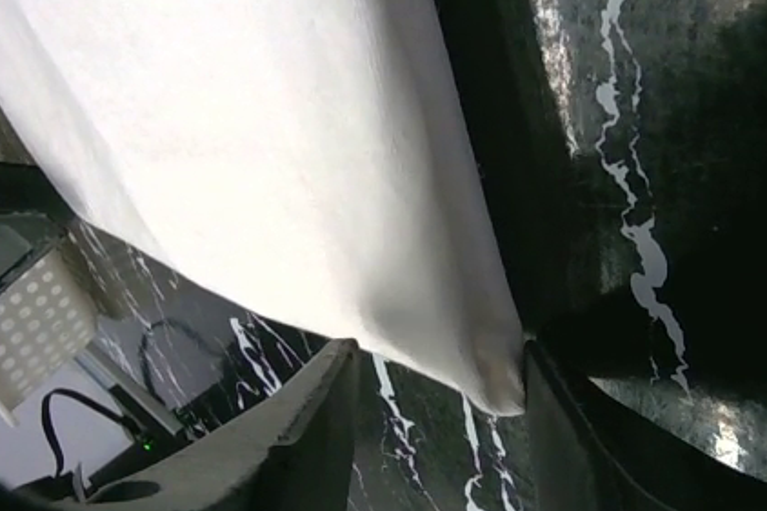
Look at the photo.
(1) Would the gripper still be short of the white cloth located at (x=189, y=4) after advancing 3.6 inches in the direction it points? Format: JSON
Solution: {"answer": false}
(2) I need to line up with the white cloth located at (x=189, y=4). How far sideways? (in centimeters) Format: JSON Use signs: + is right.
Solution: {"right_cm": -4.7}
